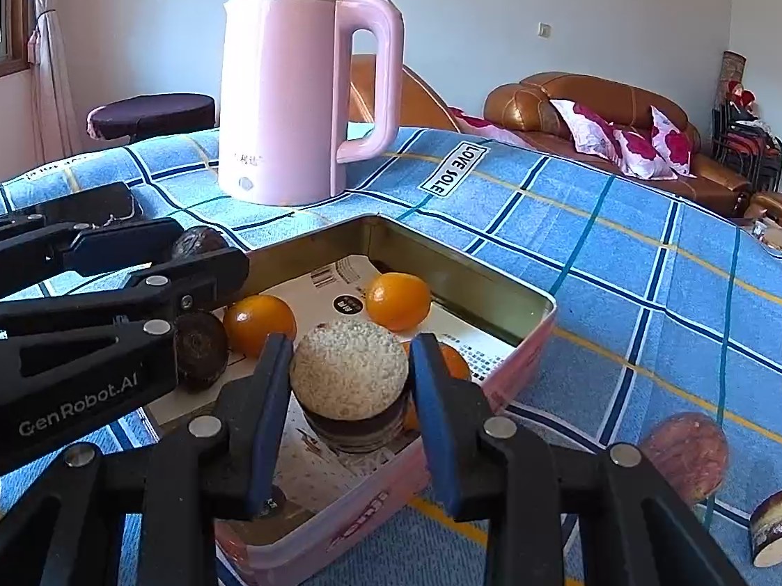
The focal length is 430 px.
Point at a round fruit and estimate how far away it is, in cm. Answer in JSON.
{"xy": [398, 300], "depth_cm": 24.2}
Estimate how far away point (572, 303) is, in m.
0.283
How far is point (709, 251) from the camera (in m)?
0.291
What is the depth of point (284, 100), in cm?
37.9
